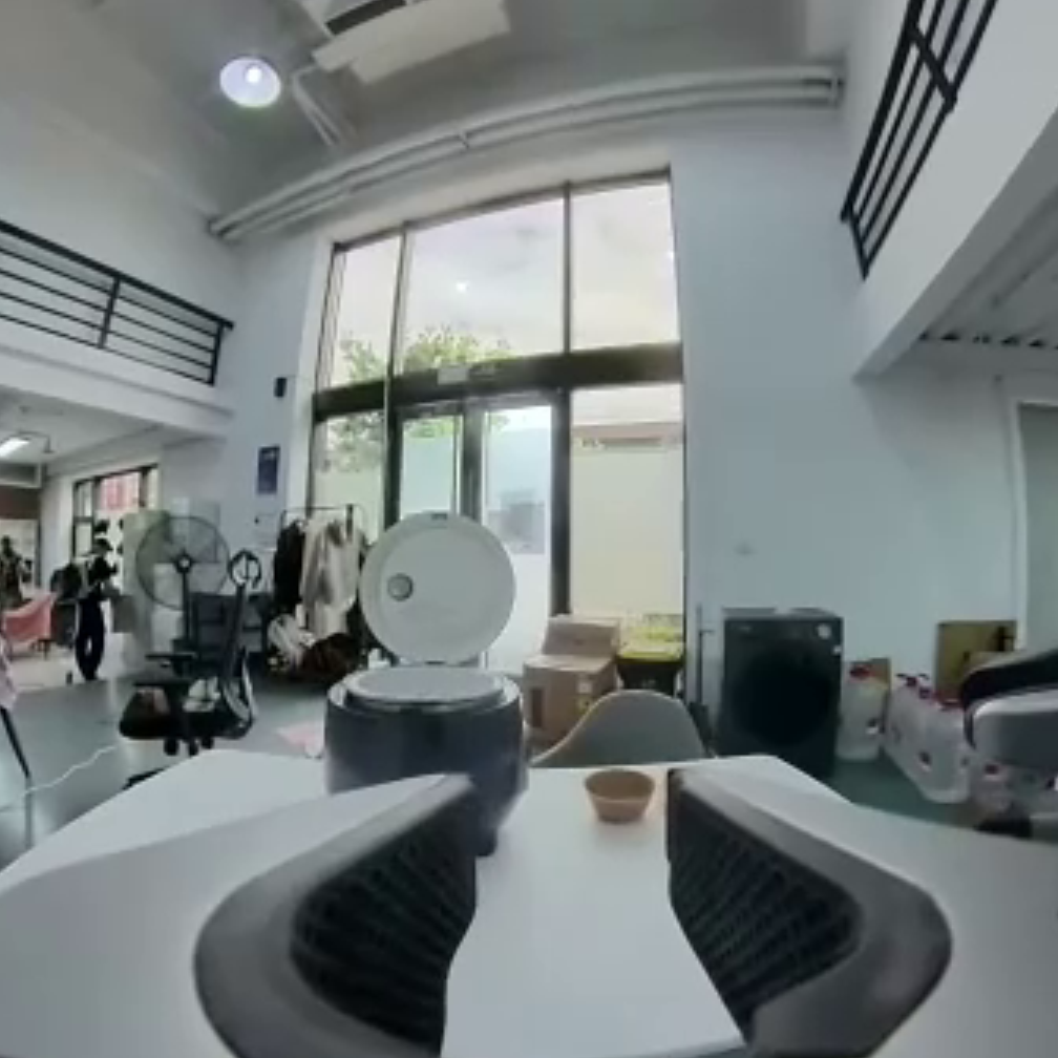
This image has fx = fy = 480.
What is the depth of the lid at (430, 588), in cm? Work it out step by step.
Physical size ≈ 29.4 cm
Edges: (360, 588), (514, 588)
Apparent size = 514 − 360 = 154 px
Distance from the camera = focal length × physical size / apparent size = 480 × 29.4 / 154 = 91.6 cm
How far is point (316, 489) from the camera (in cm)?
471.8
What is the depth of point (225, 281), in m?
4.671
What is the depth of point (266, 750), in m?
2.500
